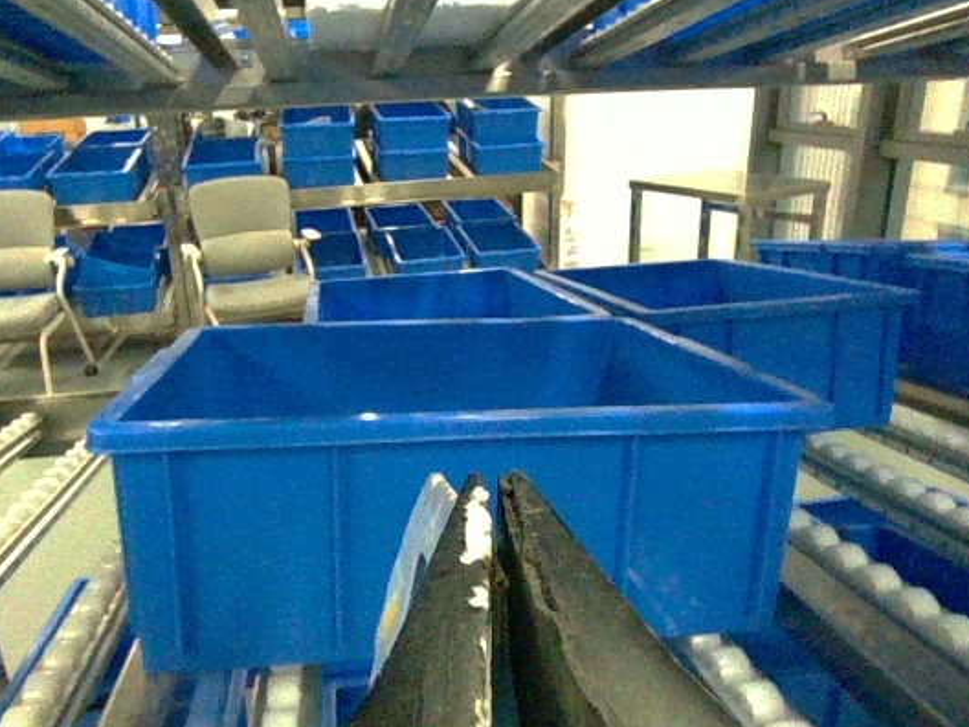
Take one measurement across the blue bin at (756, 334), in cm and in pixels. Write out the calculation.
True size: about 35.6 cm
Edges: (598, 303), (897, 363)
Size in pixels = sqrt((897 - 598)^2 + (363 - 303)^2) = 305 px
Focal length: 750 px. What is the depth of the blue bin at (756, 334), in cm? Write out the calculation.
Depth = focal length * true size / size in pixels = 750 * 35.6 / 305 = 87.5 cm
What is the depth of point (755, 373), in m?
0.548
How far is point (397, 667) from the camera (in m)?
0.065
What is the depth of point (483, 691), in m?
0.063
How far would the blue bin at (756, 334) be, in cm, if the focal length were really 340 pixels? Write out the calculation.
Depth = focal length * true size / size in pixels = 340 * 35.6 / 305 = 39.7 cm
